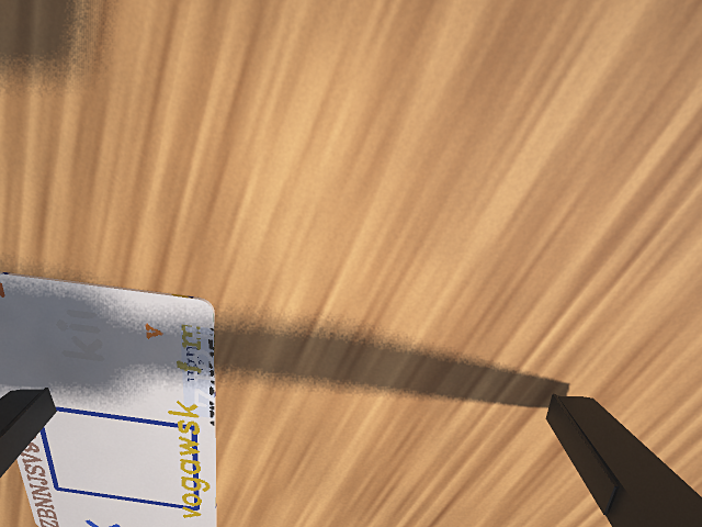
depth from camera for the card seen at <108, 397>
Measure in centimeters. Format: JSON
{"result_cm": 9.5}
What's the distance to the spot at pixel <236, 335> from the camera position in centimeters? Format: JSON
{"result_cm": 8.8}
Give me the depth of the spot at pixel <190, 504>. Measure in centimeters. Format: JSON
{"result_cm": 11.0}
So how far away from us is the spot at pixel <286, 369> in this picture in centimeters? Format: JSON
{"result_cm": 9.1}
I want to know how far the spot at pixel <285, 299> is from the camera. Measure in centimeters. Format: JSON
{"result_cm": 8.4}
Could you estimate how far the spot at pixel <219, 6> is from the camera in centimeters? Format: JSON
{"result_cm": 6.3}
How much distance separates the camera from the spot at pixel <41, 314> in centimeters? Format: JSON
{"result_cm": 8.6}
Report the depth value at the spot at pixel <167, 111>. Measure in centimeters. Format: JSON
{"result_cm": 6.9}
